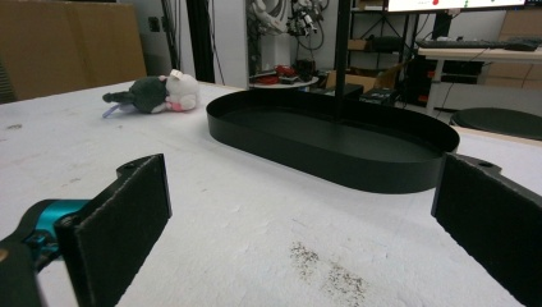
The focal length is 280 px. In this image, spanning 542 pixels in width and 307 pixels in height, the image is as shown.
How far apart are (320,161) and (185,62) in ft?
5.293

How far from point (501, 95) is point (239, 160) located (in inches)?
70.69

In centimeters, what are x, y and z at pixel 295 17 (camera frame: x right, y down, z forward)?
(26.0, -139.2, 283.7)

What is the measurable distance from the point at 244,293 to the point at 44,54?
169.8cm

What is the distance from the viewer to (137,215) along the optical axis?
0.076 metres

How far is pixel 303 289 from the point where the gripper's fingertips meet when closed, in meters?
0.078

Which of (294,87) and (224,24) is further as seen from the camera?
(294,87)

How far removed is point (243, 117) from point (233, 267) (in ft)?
0.896

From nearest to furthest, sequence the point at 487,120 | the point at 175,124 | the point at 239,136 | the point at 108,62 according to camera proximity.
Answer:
the point at 239,136 < the point at 175,124 < the point at 487,120 < the point at 108,62

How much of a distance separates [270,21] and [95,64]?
167.3 centimetres

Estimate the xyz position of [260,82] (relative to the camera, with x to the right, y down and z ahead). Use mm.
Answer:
(-110, -745, 2936)

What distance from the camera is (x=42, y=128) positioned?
39.0 cm

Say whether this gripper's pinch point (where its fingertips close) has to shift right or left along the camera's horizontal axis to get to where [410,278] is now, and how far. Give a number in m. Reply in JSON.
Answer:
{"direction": "right", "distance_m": 0.069}

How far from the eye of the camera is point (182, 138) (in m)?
0.343

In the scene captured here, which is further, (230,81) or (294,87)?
(294,87)

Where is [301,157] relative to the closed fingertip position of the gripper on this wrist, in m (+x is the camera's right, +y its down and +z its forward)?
(0.019, -0.002, 0.146)

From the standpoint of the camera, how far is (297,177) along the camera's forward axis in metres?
0.255

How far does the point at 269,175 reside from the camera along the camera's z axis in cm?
25.8

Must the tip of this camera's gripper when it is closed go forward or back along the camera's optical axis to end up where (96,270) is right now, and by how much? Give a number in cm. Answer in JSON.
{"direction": "back", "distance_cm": 5.4}

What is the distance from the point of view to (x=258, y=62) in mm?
3087

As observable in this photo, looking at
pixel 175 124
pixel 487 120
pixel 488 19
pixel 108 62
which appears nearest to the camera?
pixel 175 124

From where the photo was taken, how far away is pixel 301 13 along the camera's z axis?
9.255ft

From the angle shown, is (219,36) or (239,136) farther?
(219,36)

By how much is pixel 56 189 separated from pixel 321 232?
0.760ft

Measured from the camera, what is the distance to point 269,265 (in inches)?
6.50

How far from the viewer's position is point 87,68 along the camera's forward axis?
1529 mm

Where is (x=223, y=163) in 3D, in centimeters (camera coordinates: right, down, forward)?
(-4.8, 1.0, 28.3)
